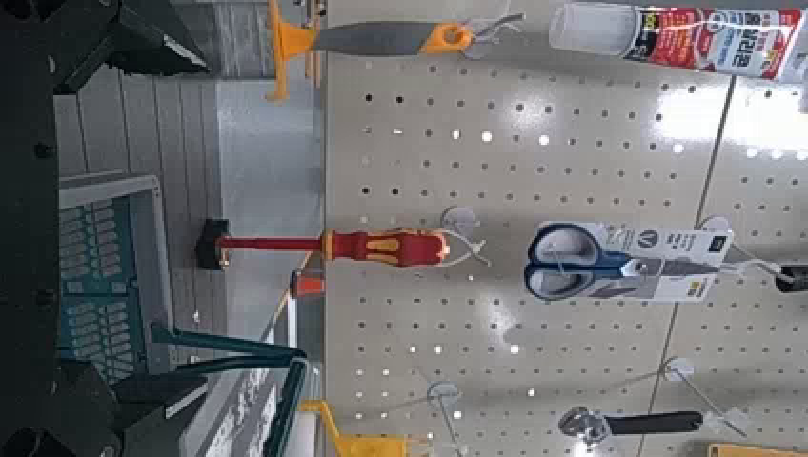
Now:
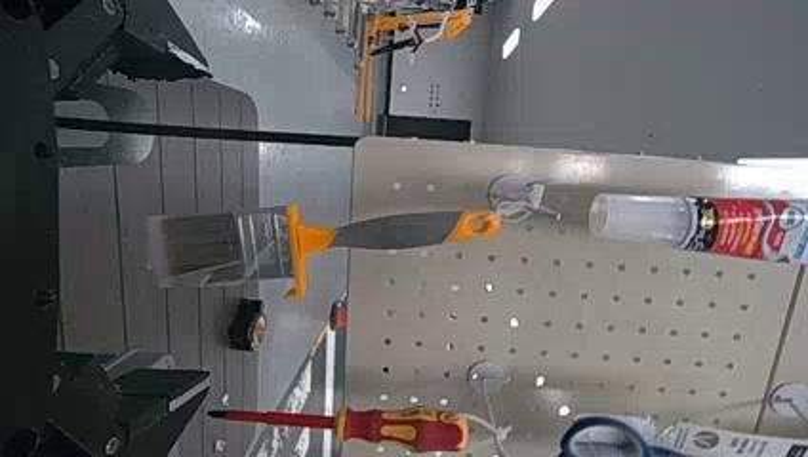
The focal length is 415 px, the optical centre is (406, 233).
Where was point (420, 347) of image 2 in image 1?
[396, 195]
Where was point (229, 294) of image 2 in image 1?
[194, 213]
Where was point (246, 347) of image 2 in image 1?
[214, 266]
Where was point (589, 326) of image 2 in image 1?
[549, 170]
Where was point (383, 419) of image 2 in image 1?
[368, 236]
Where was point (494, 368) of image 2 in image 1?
[465, 212]
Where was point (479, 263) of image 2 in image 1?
[449, 109]
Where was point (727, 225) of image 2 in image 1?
[664, 30]
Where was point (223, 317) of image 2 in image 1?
[190, 232]
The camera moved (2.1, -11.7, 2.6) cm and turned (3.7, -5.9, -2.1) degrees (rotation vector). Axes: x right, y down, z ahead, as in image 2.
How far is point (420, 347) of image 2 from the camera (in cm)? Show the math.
In image 1: (396, 195)
Lens distortion: small
Corrected for the turn = (396, 195) rotated by (-3.7, 5.9, 2.1) degrees = (440, 222)
Parallax in y = 222 - 347 = -125 px
Pixels from centre = 222 - 233 = -11 px
Depth = (focal length * move down - pixels from centre * move ahead) / parallax = (415 * (-11.7) - (-11) * 2.6) / (-125) = (-4855.5 - (-28.6)) / (-125) = -4826.9 / (-125) = 38.6 cm
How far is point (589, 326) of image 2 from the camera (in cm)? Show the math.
In image 1: (549, 170)
Lens distortion: small
Corrected for the turn = (549, 170) rotated by (-3.7, 5.9, 2.1) degrees = (599, 201)
Parallax in y = 201 - 326 = -125 px
Pixels from centre = 201 - 233 = -32 px
Depth = (focal length * move down - pixels from centre * move ahead) / parallax = (415 * (-11.7) - (-32) * 2.6) / (-125) = (-4855.5 - (-83.2)) / (-125) = -4772.3 / (-125) = 38.2 cm
